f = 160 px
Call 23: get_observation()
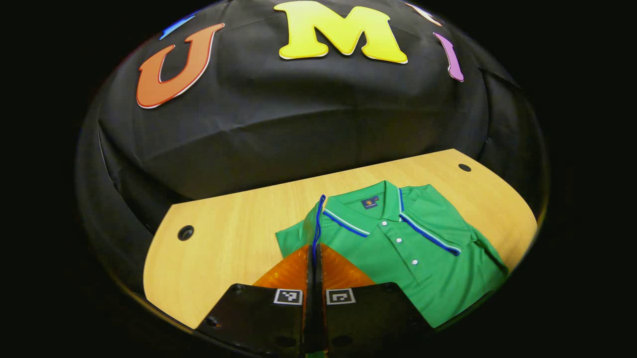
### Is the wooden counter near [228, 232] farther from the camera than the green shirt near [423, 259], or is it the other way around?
wooden counter

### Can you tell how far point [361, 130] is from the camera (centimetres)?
36.8

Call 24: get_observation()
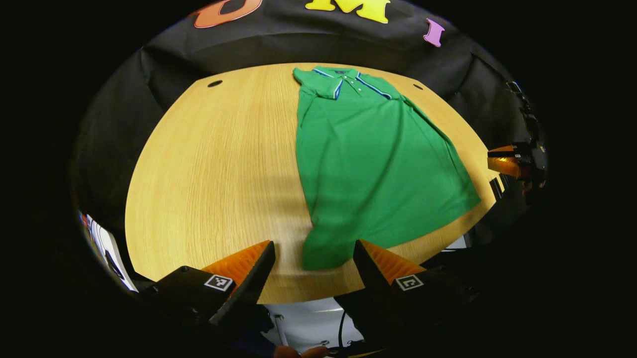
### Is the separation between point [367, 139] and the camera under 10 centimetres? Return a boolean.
false

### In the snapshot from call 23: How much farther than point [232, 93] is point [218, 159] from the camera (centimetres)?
6.9

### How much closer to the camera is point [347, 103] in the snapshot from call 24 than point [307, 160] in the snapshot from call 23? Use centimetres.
9.5

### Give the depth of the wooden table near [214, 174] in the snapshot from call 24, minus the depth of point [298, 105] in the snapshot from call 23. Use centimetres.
-12.3

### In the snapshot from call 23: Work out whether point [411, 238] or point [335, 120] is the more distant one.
point [335, 120]

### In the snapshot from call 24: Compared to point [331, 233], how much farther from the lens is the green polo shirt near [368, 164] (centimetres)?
5.4

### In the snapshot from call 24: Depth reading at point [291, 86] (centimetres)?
32.4

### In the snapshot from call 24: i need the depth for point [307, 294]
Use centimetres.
12.7

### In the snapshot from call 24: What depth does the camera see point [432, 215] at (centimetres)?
18.7

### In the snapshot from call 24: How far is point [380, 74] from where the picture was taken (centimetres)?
47.6

